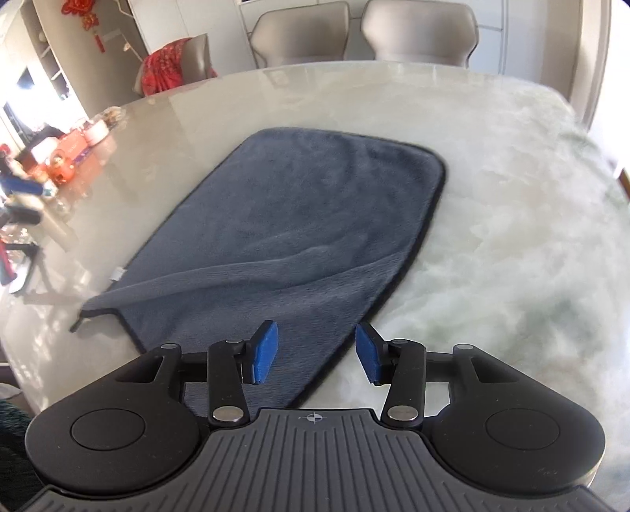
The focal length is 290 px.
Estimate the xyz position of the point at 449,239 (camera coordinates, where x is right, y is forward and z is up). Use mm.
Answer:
(122, 250, 20)

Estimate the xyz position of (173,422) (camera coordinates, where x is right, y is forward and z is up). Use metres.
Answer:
(-0.030, 0.051, -0.034)

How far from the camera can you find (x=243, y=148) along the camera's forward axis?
39.6 centimetres

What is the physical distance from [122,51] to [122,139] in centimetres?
249.3

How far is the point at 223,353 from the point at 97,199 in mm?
544

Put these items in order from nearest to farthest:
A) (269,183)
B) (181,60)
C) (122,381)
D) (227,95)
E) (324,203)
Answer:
1. (122,381)
2. (324,203)
3. (269,183)
4. (227,95)
5. (181,60)

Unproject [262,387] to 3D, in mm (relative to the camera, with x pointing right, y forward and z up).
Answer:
(-39, 200, -92)

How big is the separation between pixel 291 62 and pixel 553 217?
1.234m

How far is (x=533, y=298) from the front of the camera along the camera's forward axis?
0.651ft

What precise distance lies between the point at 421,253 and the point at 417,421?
208mm

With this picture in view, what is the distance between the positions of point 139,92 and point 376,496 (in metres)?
1.565

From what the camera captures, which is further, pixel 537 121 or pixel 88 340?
pixel 537 121

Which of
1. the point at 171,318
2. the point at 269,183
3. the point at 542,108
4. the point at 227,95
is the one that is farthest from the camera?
the point at 227,95

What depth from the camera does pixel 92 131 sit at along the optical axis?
0.630m

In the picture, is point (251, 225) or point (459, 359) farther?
point (251, 225)

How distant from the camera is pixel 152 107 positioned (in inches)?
27.83

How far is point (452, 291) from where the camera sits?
0.220 meters

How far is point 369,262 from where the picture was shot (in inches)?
9.71

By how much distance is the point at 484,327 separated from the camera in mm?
197

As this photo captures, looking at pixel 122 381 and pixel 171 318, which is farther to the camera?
pixel 171 318

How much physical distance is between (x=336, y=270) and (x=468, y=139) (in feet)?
0.887

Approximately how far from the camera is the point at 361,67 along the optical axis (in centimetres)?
54.9

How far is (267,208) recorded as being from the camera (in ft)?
1.011
